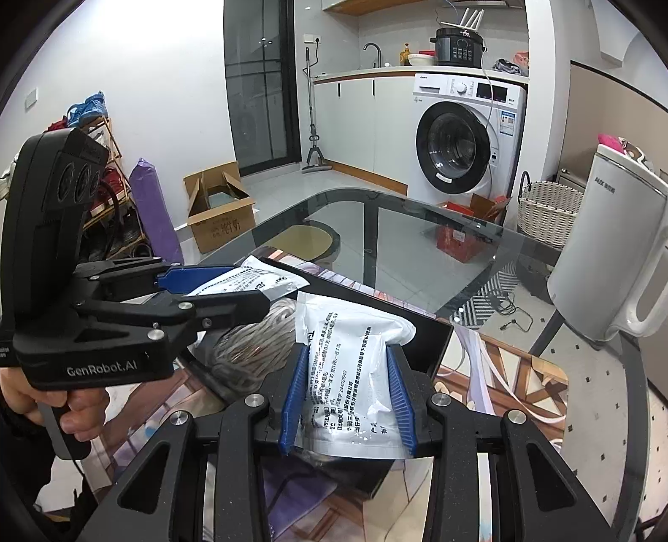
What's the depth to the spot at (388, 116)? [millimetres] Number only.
1453

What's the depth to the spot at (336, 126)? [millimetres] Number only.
1914

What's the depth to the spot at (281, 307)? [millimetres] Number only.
198

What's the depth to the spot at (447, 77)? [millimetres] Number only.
923

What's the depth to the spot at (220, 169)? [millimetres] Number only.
1268

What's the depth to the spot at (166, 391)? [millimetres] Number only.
196

